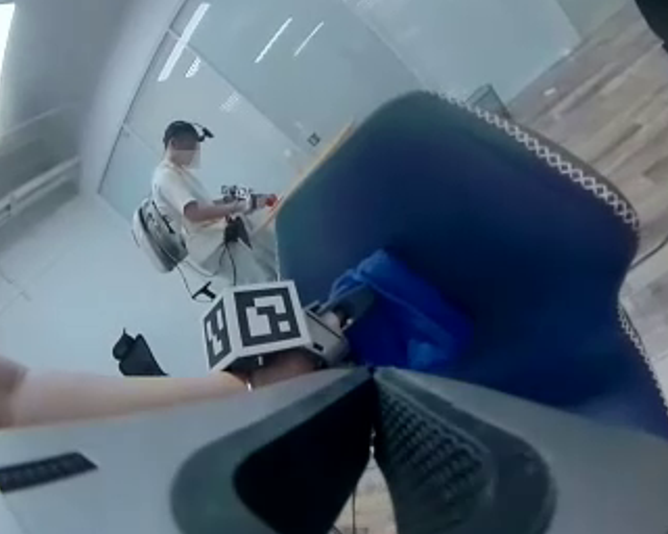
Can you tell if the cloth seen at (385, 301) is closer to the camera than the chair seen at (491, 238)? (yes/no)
No
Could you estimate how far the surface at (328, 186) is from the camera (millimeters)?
356
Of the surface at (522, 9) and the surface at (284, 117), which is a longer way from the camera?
surface at (284, 117)
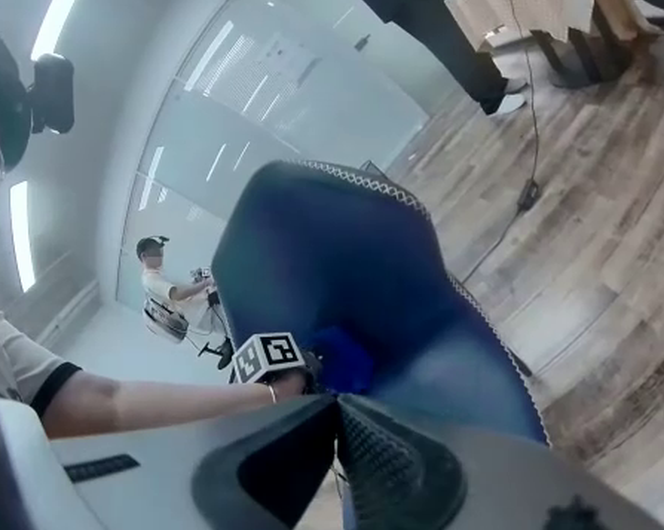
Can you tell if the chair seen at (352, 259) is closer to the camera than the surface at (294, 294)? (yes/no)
Yes
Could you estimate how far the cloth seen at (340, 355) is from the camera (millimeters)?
407
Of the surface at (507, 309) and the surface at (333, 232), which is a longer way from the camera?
surface at (507, 309)
